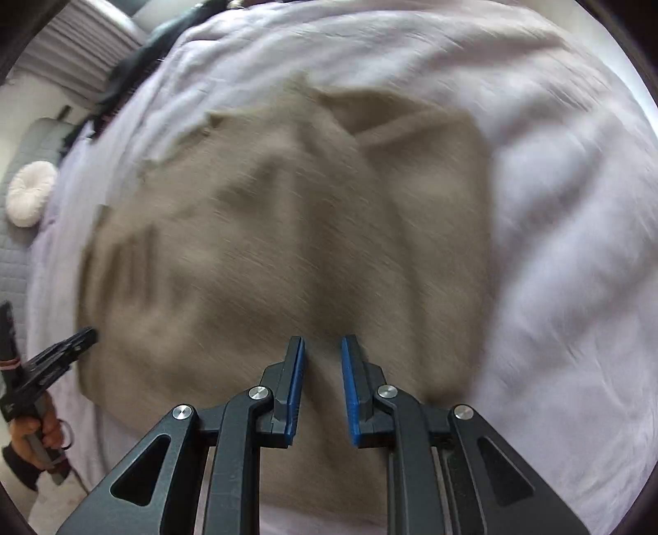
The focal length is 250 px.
depth reading for the surface at column 364, row 157 - 14 cm
camera proximity the surface at column 447, row 442 vs the surface at column 404, row 92 - the surface at column 447, row 442
nearer item, the surface at column 476, row 156 vs the surface at column 180, row 252 - the surface at column 476, row 156
the surface at column 399, row 79 z-depth - 13 cm
camera depth of the surface at column 279, row 133 - 16 cm
range the surface at column 447, row 442 to the surface at column 404, row 92 - 19 cm
